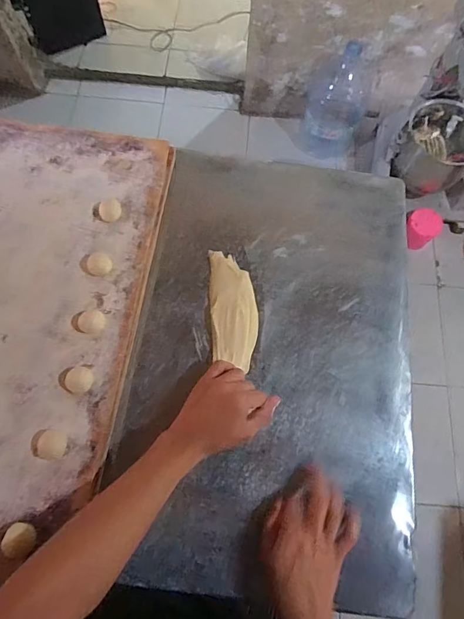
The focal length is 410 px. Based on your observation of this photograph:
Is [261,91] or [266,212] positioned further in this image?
[261,91]

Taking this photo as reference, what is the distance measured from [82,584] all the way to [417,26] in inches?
75.87

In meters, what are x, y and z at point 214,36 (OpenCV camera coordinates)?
(-0.088, -1.335, 2.005)

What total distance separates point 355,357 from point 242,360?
0.161m

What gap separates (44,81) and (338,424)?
211.9 cm

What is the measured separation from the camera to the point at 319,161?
1861mm

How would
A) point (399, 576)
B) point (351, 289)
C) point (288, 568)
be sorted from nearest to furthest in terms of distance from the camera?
point (288, 568) < point (399, 576) < point (351, 289)

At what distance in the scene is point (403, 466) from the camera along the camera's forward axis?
0.536 metres

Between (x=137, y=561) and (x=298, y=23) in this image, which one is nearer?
(x=137, y=561)

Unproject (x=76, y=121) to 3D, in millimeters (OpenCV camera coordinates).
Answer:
(-716, -865, 1888)

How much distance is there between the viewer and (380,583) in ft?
1.595

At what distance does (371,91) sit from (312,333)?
158.1 centimetres

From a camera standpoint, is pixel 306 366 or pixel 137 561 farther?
pixel 306 366

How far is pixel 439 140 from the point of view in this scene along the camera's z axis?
153.8 centimetres

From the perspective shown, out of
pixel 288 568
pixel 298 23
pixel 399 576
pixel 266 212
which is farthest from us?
pixel 298 23

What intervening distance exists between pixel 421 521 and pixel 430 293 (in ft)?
2.790

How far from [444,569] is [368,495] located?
120.3cm

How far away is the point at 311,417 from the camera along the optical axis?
1.800 ft

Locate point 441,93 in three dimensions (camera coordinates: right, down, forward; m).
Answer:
(0.751, -0.774, 1.469)

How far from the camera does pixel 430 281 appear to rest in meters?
1.653

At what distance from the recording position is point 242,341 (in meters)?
0.577

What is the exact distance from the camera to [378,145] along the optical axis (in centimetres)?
168.2

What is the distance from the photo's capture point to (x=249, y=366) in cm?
57.2
